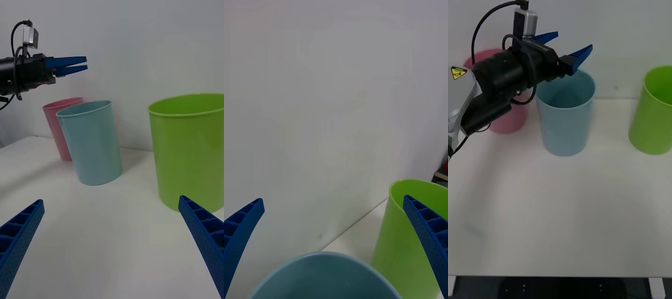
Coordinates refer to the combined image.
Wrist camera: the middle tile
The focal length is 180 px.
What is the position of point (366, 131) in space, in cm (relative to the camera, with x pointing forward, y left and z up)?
(42.0, -7.1, 4.3)

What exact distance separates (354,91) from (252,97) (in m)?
0.193

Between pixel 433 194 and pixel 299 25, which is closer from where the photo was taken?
pixel 299 25

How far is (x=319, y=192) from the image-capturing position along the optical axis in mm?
373

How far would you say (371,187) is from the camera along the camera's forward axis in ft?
1.778

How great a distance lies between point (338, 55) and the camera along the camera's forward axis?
0.291 m

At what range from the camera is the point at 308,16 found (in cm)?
23.4

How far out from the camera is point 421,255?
0.316m

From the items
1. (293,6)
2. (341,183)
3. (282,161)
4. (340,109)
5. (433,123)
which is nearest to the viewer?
(293,6)

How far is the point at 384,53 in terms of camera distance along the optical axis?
0.370m

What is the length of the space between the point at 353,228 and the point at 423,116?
1.452 feet

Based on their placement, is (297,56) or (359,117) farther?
(359,117)

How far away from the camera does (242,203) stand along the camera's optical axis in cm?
26.0

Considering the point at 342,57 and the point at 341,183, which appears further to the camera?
the point at 341,183

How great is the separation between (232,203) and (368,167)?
33.0 centimetres

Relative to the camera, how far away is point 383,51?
1.203 ft

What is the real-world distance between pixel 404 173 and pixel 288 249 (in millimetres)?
508

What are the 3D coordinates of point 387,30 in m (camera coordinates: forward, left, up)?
(0.352, -0.100, 0.232)

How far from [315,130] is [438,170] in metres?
1.126

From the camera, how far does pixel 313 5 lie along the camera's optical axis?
0.769ft

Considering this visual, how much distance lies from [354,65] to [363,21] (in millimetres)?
70

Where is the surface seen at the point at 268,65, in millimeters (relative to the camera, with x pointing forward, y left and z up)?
(221, 81, 102)

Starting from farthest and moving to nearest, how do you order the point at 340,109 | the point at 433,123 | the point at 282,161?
the point at 433,123
the point at 340,109
the point at 282,161
